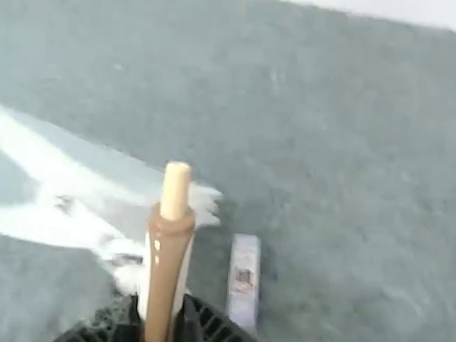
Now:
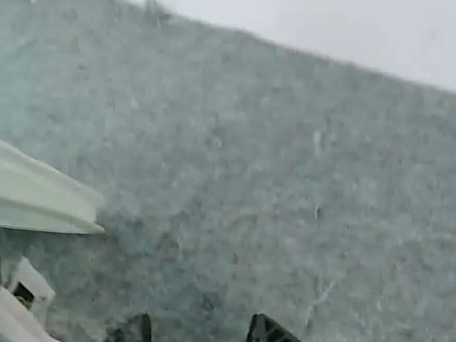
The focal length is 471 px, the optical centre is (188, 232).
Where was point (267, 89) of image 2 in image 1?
[238, 38]
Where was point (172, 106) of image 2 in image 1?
[157, 64]
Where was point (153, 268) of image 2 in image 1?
hidden
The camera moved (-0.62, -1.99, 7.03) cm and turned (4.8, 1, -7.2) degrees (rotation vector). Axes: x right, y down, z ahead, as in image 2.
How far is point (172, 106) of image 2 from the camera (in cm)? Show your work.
Same point in image 1: (157, 64)
Lens distortion: small
With the camera's turn undone = (157, 64) rotated by (-4.8, -1, 7.2) degrees = (168, 104)
Parallax in x = 168 - 172 = -4 px, too small to triangulate
Depth by eye ≈ 41.1 cm
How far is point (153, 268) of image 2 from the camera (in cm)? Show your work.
Same point in image 1: hidden, so can't triangulate
Depth by eye ≈ 30.2 cm
